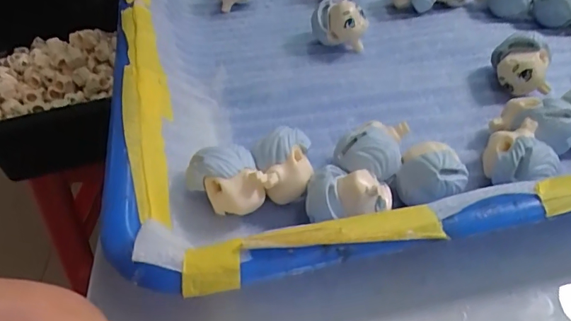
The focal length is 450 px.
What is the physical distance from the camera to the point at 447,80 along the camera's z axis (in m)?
0.22

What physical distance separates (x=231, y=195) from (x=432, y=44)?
14.4cm

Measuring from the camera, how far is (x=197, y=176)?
0.15 metres

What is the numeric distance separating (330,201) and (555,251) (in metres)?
0.08

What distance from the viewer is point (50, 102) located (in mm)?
481

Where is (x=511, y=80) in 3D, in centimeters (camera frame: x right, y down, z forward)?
(10.2, -3.6, 20.5)

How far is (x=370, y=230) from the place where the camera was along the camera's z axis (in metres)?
0.12

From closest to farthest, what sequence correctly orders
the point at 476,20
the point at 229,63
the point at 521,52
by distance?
the point at 521,52 → the point at 229,63 → the point at 476,20

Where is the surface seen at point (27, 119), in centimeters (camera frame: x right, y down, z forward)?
(-26.3, -4.2, 46.1)

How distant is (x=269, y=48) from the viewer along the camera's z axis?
23.6 cm

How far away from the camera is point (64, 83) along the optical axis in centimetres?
47.9

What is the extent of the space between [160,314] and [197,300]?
0.48 inches

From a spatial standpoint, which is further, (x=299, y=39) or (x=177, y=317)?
(x=299, y=39)

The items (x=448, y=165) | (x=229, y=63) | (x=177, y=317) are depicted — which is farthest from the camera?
(x=229, y=63)

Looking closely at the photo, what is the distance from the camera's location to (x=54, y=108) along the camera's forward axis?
18.28 inches

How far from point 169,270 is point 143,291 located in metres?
0.01

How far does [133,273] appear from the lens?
121 mm

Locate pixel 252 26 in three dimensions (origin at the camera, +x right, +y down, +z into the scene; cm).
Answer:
(-1.8, -7.4, 25.1)

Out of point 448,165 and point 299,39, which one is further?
point 299,39

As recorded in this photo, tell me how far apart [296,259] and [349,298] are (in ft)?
0.08

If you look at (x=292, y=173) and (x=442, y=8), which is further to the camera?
(x=442, y=8)

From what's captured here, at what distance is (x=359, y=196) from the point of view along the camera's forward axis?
0.472 ft

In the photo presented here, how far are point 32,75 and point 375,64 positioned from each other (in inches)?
17.00
